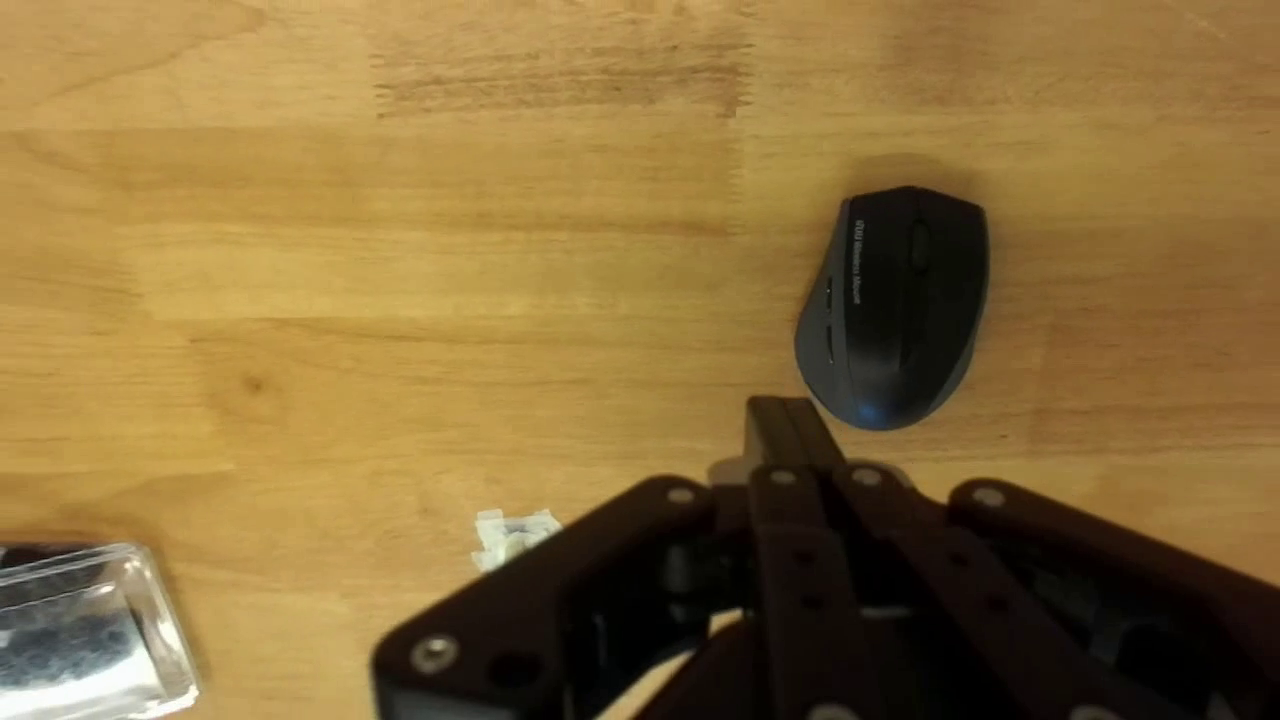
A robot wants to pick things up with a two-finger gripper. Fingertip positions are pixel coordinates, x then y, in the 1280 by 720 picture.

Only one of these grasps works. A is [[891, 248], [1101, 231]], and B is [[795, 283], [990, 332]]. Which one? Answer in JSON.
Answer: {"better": "B", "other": "finger_hits_object"}

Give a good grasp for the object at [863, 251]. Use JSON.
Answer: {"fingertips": [[777, 309], [992, 310]]}

